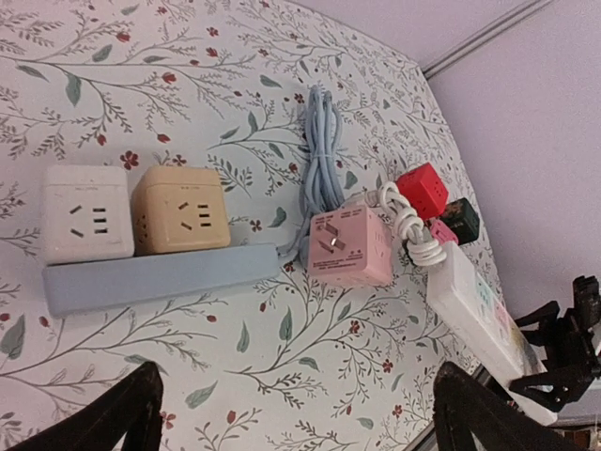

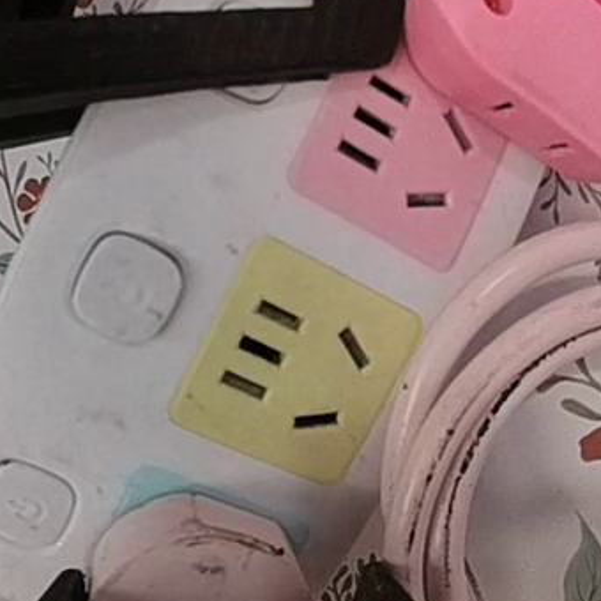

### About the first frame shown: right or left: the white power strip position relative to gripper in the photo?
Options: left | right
right

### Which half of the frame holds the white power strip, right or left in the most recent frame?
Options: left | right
left

